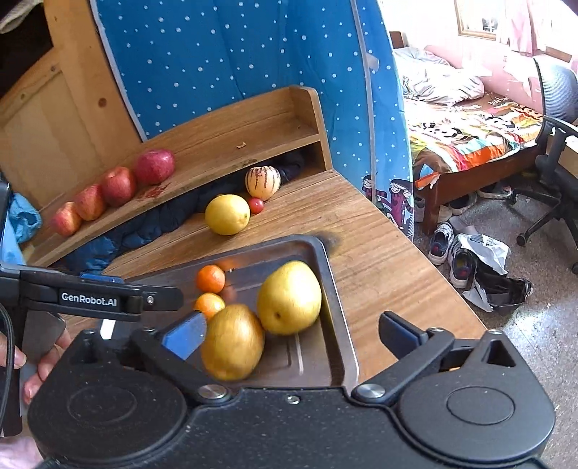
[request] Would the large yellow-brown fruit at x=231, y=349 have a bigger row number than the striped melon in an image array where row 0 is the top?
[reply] yes
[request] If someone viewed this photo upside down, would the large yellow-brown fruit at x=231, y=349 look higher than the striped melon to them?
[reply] yes
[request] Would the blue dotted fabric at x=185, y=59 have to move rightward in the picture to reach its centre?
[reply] yes
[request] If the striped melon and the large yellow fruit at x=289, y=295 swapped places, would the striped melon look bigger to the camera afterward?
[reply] yes
